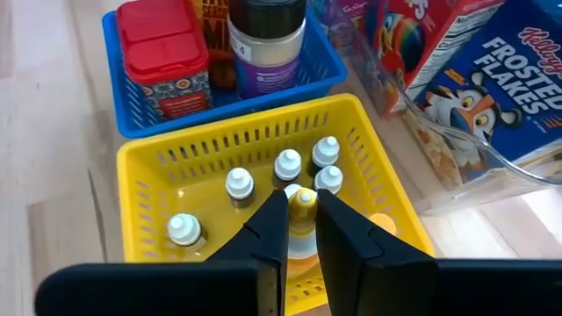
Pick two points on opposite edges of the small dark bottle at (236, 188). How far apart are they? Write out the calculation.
Physical span ≈ 1.8 cm
Endpoints: (226, 188), (254, 188)
Span in the image = 254 − 226 = 28 px
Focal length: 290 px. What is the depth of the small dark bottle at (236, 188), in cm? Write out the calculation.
Depth = focal length × physical span / span in the image = 290 × 1.8 / 28 = 18.6 cm
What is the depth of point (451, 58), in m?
0.184
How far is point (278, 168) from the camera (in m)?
0.186
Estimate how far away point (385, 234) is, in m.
0.070
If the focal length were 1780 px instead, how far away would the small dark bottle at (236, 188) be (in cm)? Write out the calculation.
Depth = focal length × physical span / span in the image = 1780 × 1.8 / 28 = 114.4 cm
